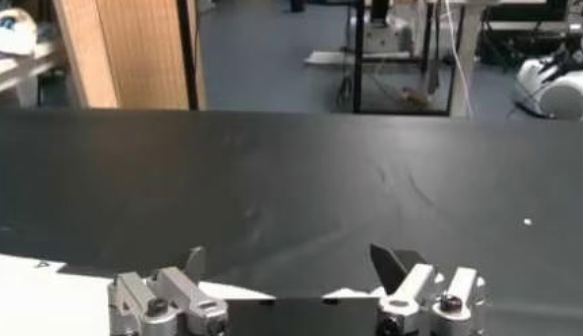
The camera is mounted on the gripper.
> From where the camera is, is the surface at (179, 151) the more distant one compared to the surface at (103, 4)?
no
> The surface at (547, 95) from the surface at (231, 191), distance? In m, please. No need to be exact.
2.5
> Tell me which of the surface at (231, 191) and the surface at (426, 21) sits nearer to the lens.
surface at (231, 191)
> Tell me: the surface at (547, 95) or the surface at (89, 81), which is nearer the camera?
surface at (89, 81)
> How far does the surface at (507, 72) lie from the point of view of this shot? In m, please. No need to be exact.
3.2
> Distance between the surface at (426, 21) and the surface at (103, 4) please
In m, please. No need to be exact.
2.3
